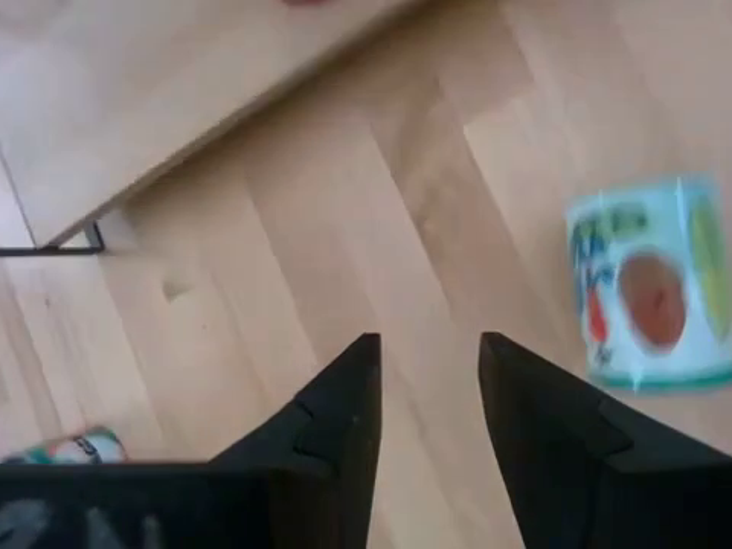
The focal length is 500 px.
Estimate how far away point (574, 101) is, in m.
0.261
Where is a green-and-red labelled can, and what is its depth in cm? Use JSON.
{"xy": [90, 449], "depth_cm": 34.4}
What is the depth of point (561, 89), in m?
0.263
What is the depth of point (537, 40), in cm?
26.6
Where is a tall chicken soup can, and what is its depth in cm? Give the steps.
Position in the image: (656, 305)
Endpoints: (636, 187), (672, 387)
Size in the image = √((672 - 636)² + (387 - 187)²) = 203 px
Real size ≈ 8.2 cm
Distance from the camera = focal length · real size / size in the image = 500 · 8.2 / 203 = 20.2 cm
